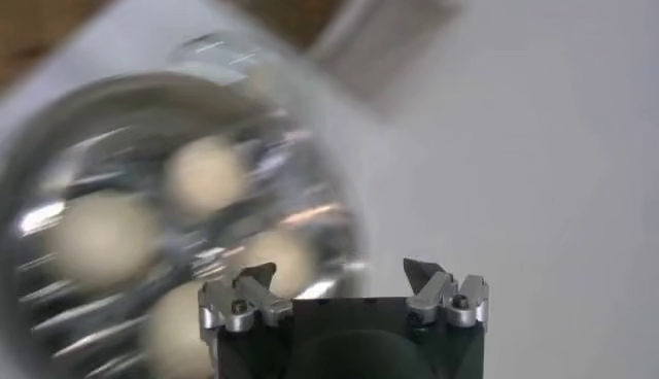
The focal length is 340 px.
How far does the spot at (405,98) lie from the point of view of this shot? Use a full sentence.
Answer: Along the camera's viewing axis, the spot at (405,98) is 76.4 cm out.
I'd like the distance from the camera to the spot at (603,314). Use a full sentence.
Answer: The photo places the spot at (603,314) at a depth of 40.6 cm.
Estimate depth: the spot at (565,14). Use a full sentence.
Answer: The z-distance from the camera to the spot at (565,14) is 52.9 cm.
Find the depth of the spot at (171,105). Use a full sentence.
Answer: The photo places the spot at (171,105) at a depth of 32.7 cm.
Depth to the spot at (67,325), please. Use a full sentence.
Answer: Relative to the camera, the spot at (67,325) sits at a depth of 25.9 cm.
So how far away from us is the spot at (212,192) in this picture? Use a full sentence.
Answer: The spot at (212,192) lies at roughly 32.7 cm from the camera.
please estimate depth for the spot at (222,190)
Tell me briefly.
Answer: The spot at (222,190) is at a depth of 33.0 cm.
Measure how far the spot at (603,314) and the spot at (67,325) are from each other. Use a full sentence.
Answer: Measured in 3D, the distance from the spot at (603,314) to the spot at (67,325) is 55.5 cm.
